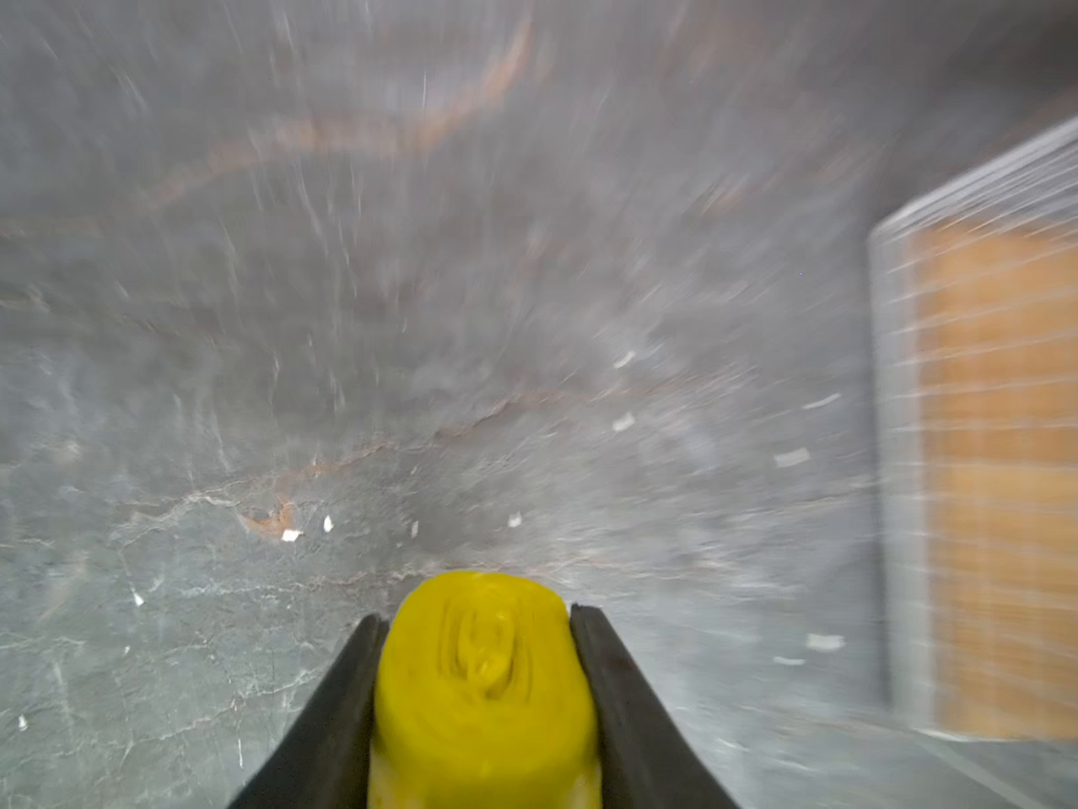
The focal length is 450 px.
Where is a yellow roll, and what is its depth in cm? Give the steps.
Pixel: (484, 706)
Edges: (375, 690), (589, 690)
Size in pixels = 589 - 375 = 214 px
Physical size ≈ 3.5 cm
Depth = focal length * physical size / size in pixels = 450 * 3.5 / 214 = 7.4 cm
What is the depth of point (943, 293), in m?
0.191
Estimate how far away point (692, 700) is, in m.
0.178
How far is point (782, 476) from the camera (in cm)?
19.1
